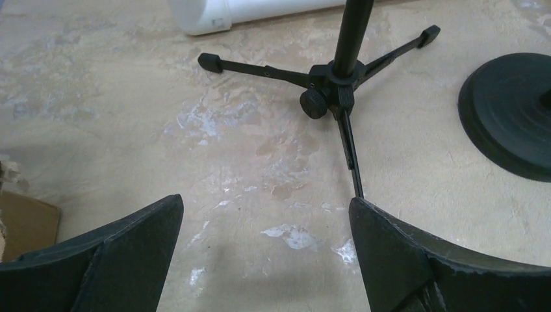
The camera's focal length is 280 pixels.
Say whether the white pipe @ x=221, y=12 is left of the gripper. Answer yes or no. Yes
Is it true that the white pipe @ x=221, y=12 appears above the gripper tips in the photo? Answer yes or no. Yes
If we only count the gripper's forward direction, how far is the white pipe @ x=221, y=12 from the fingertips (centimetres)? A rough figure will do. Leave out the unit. 18
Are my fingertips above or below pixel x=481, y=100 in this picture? Below
